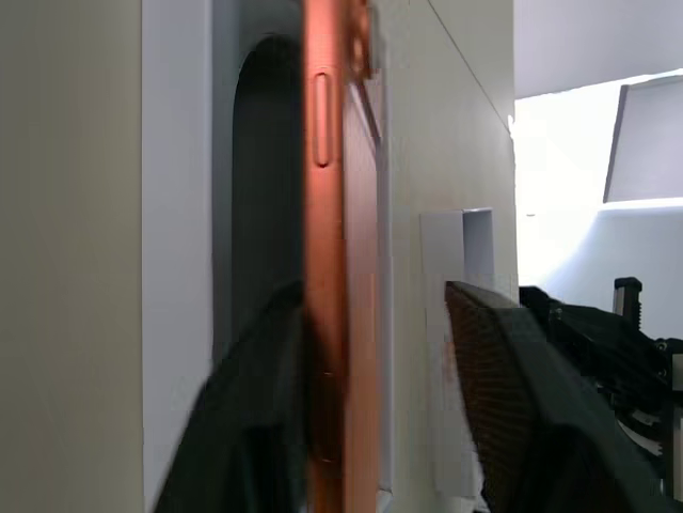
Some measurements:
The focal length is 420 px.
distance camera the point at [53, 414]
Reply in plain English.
Looks like 0.077 meters.

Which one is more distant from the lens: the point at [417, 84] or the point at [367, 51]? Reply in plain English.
The point at [417, 84] is further.

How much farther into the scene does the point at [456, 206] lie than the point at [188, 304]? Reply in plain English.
Around 0.235 meters deeper.

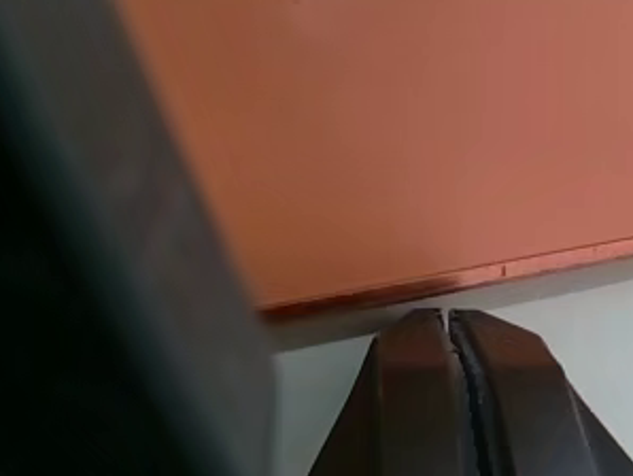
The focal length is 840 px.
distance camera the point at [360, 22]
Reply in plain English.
Looks like 0.073 meters.

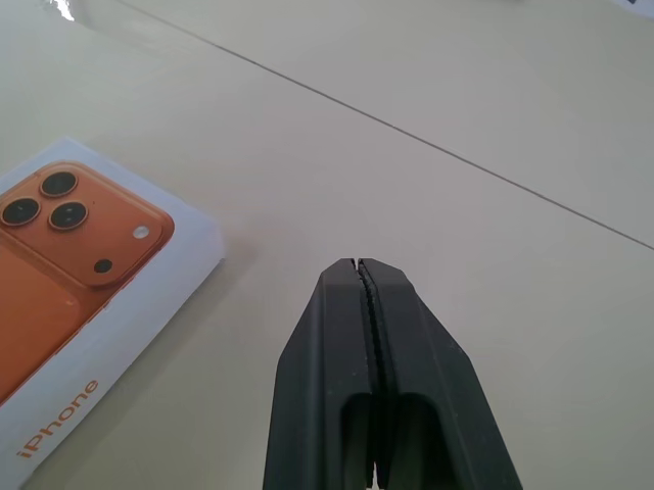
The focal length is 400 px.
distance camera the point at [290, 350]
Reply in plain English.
Looks like 0.068 meters.

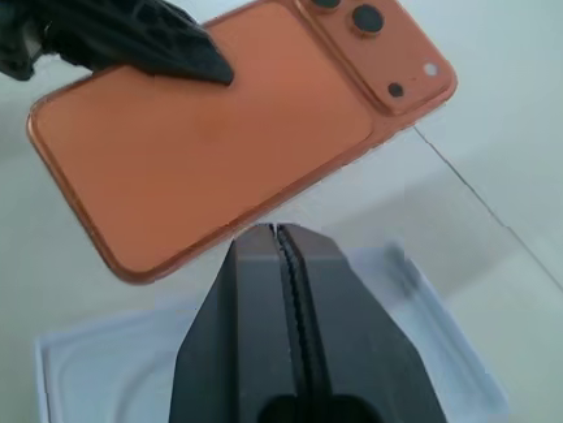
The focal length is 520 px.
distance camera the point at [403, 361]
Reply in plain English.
Looks like 0.066 meters.

